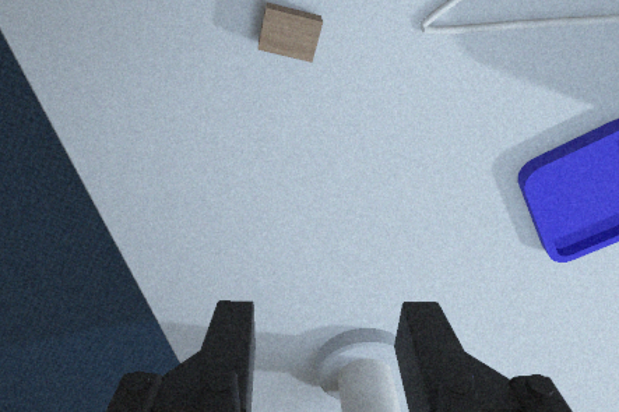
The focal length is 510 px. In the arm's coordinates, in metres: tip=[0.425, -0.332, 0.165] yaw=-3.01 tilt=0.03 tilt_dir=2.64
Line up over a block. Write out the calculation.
Block: at (289, 32)
Going straight down, the gripper lands at: (292, 42)
Error right in the picture ~ -0.001 m
Error up in the picture ~ 0.005 m
Picture right, in the arm's axes = (cos(yaw), sin(yaw)) = (cos(-3.01), sin(-3.01)) = (-0.991, -0.131)
Picture up, in the arm's axes = (-sin(yaw), cos(yaw)) = (0.131, -0.991)
Move = error right * picture right + error up * picture up = -0.001 * (-0.991, -0.131) + 0.005 * (0.131, -0.991) = (0.002, -0.005) m
Goal = tip + move = (0.425, -0.332) + (0.002, -0.005) = (0.427, -0.337) m
Distance to move = sqrt(0.002**2 + (-0.005)**2) = 0.005 m
Lined up before moving (within 0.02 m)? 0.005 < 0.02, so yes
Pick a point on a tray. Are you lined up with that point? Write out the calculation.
Tray: at (593, 190)
Going straight down, the gripper lands at: (292, 42)
Error right in the picture ~ 0.226 m
Error up in the picture ~ -0.110 m
Picture right, in the arm's axes = (cos(yaw), sin(yaw)) = (cos(-3.01), sin(-3.01)) = (-0.991, -0.131)
Picture up, in the arm's axes = (-sin(yaw), cos(yaw)) = (0.131, -0.991)
Move = error right * picture right + error up * picture up = 0.226 * (-0.991, -0.131) + (-0.110) * (0.131, -0.991) = (-0.238, 0.079) m
Goal = tip + move = (0.425, -0.332) + (-0.238, 0.079) = (0.187, -0.253) m
Distance to move = sqrt((-0.238)**2 + 0.079**2) = 0.251 m
Lined up (within 0.02 m)? 0.251 >= 0.02, so no
